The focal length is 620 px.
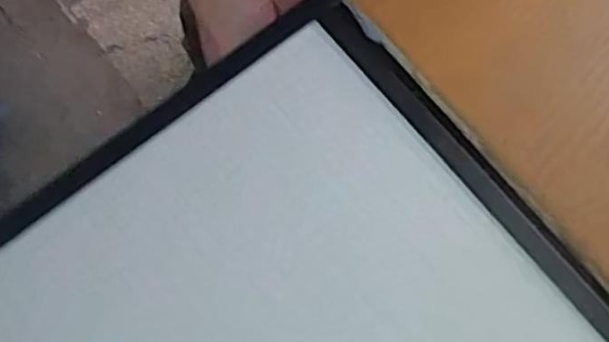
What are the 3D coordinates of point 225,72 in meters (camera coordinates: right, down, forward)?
(-0.033, -0.040, 0.243)

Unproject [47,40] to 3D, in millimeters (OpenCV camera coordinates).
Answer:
(-162, -81, 362)

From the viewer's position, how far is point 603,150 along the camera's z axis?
269 mm

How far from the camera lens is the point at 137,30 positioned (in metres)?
1.259

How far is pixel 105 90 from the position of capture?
0.363m

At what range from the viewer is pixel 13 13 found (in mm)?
363

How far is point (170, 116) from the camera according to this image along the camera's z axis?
0.774 feet

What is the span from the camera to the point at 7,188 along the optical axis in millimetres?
343

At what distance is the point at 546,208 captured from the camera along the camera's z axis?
261 mm

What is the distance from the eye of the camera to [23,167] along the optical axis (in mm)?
348

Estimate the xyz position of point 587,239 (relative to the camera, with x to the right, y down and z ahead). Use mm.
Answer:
(105, 24, 261)

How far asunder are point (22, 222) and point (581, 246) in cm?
21.2

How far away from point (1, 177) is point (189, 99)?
0.574 feet

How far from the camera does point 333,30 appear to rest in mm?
258
